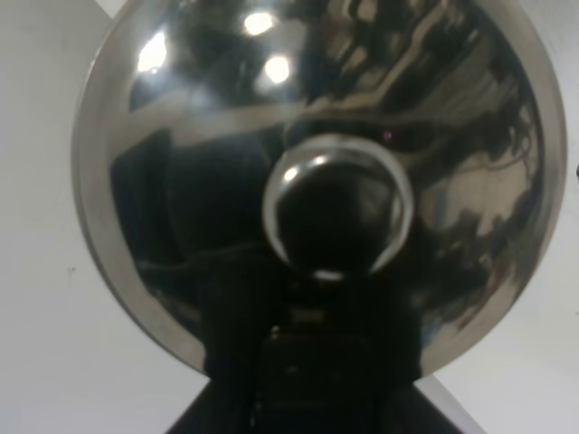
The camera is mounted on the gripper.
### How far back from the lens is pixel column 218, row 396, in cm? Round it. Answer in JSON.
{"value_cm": 9}

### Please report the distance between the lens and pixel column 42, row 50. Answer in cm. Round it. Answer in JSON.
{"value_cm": 31}

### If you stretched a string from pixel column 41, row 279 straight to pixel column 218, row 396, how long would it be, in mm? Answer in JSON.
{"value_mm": 273}

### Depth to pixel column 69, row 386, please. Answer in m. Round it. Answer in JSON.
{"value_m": 0.35}

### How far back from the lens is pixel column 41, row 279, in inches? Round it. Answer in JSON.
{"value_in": 13}

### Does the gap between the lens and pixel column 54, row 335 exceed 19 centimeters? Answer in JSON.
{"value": true}

